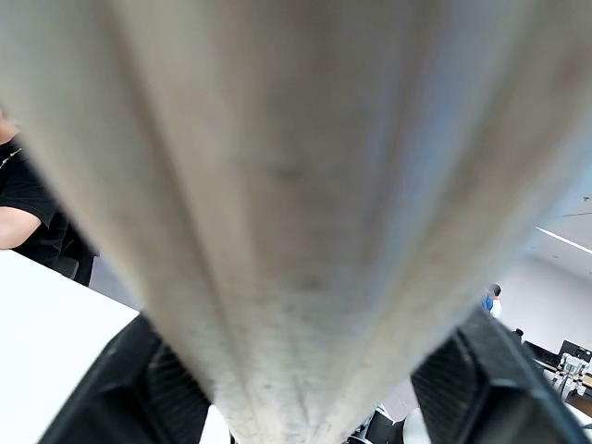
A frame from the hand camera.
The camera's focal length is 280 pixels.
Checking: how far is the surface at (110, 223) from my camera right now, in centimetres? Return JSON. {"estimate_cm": 4.6}
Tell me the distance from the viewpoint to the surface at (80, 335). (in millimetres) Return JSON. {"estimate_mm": 542}
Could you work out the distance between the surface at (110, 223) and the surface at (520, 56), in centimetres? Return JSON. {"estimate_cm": 6.3}
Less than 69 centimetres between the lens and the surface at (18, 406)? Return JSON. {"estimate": true}
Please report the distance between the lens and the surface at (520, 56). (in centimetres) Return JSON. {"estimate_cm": 3.4}
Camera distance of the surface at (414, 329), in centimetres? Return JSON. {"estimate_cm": 5.6}
